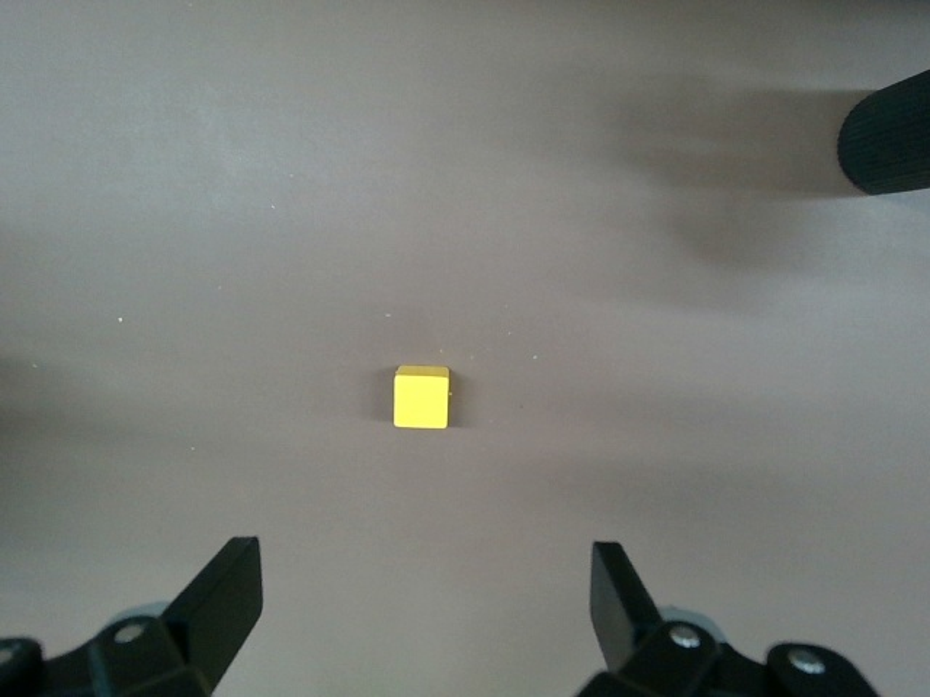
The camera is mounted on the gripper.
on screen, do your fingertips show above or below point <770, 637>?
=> above
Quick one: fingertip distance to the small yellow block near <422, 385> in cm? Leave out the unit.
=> 35.7
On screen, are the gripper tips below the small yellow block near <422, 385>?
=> yes
